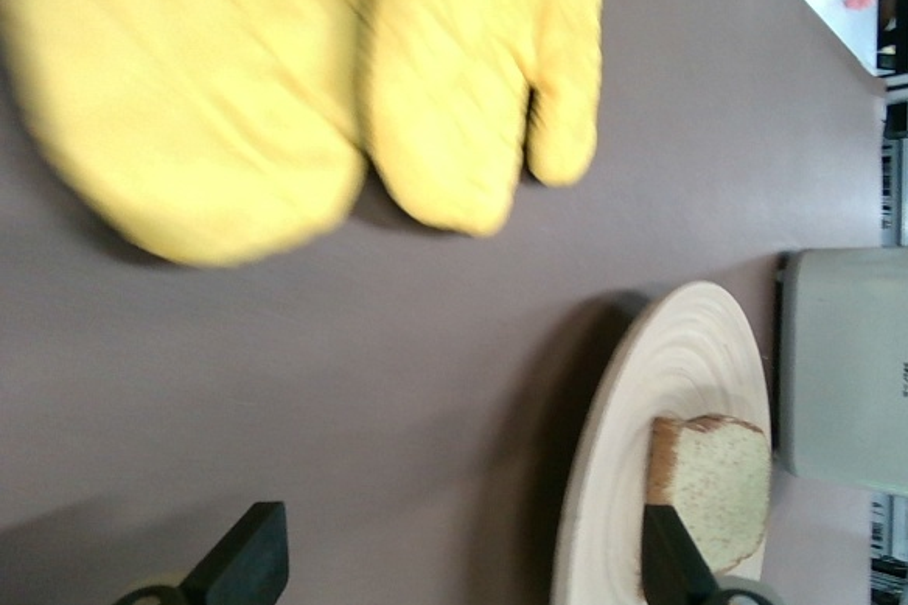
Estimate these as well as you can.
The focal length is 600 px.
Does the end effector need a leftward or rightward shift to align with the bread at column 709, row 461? right
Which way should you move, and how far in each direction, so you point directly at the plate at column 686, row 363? right: 12.5 cm, up: 1.1 cm
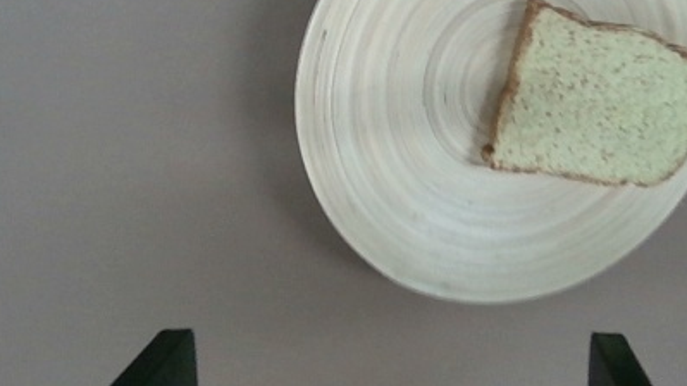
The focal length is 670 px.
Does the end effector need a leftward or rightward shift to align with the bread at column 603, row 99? right
